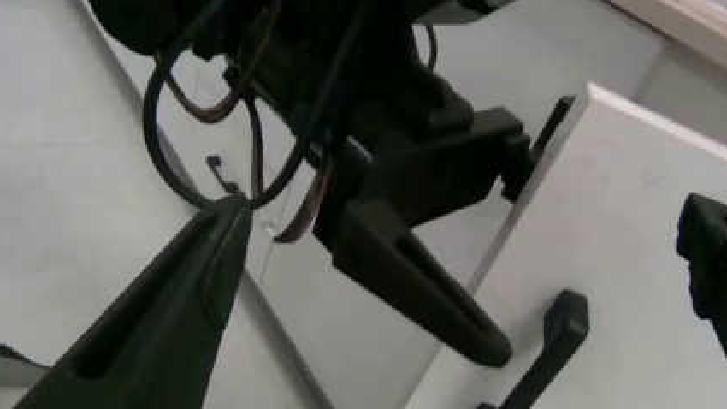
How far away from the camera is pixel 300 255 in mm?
865

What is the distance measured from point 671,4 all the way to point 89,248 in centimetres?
103.1

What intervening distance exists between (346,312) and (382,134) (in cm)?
57.6

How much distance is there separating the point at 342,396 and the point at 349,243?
2.147ft

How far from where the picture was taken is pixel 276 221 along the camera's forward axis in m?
0.918

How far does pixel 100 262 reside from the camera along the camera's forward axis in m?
1.066

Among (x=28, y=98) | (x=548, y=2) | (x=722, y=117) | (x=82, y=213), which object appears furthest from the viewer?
(x=28, y=98)

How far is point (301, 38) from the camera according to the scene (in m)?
0.244

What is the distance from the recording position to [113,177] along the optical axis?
4.131 feet

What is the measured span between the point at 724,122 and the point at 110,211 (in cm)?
111.0

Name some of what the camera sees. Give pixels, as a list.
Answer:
- handle [543,375]

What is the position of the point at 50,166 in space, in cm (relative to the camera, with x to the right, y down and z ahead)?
(-63.8, -7.6, 123.0)

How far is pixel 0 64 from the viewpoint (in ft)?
4.822

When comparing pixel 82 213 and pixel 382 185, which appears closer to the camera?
pixel 382 185

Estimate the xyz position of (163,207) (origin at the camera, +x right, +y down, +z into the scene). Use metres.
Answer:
(-0.414, 0.008, 1.223)

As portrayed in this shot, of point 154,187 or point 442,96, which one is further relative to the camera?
point 154,187

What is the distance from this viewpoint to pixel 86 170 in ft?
4.103

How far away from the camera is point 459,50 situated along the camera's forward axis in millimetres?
570
